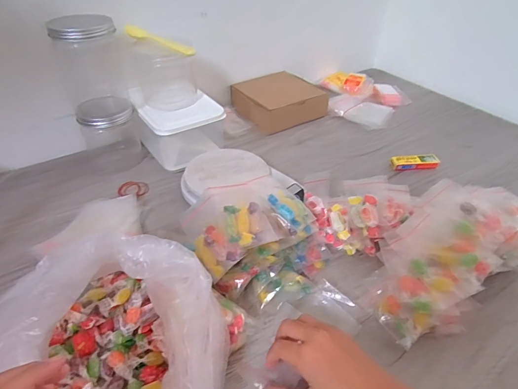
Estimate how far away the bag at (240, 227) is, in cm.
40.8
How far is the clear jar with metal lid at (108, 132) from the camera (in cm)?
59.4
